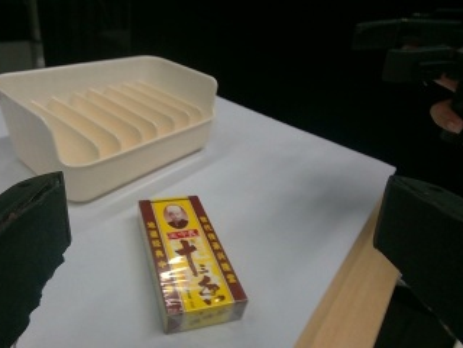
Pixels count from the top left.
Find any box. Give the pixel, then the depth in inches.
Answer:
(190, 261), 9.5 inches
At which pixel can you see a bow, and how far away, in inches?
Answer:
I can't spot any bow.
